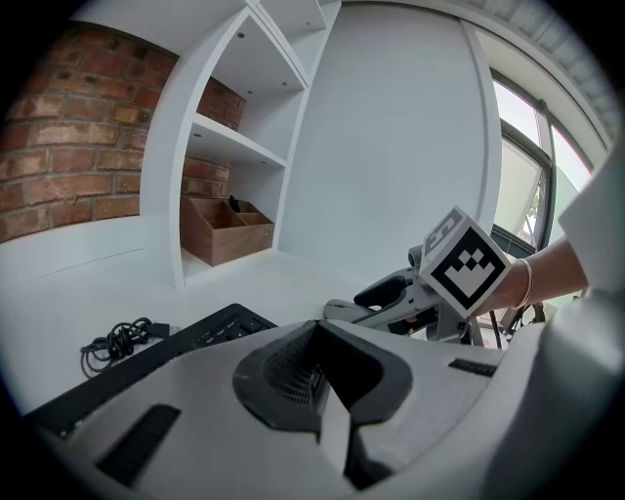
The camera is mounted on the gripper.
What is the distance between the camera and pixel (186, 209), in cm? Answer in a sentence.
Answer: The depth is 25 centimeters.
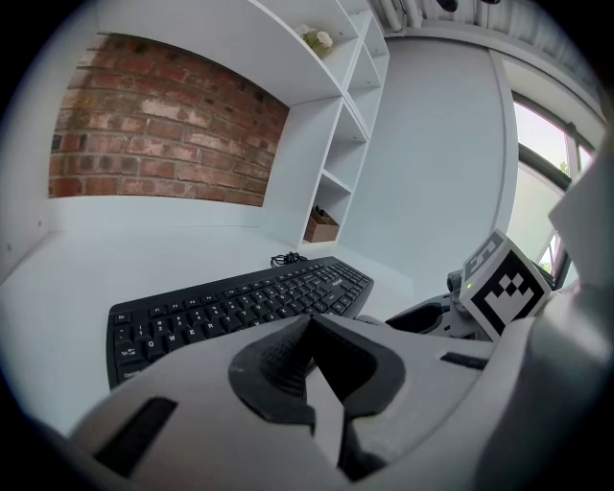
What is the distance between the camera and pixel (281, 279), in cm? Answer in a sentence.
Answer: The depth is 23 centimeters.
